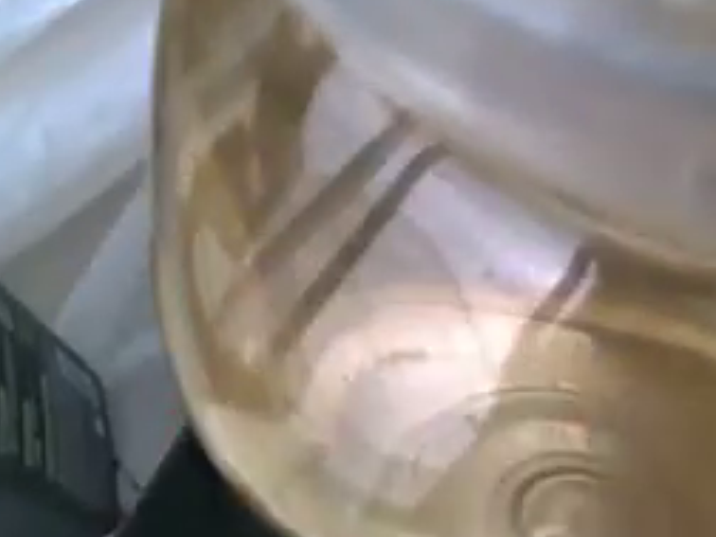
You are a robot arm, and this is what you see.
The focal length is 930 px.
How far into the scene is the spot at pixel (21, 251), counting from the camera, in centimeters? Just the number.

34.7

The spot at pixel (29, 473) closer than 10 cm to the lens?

no

Estimate the camera's range to the spot at pixel (29, 501). Use centimeters. Just the number.

26.4

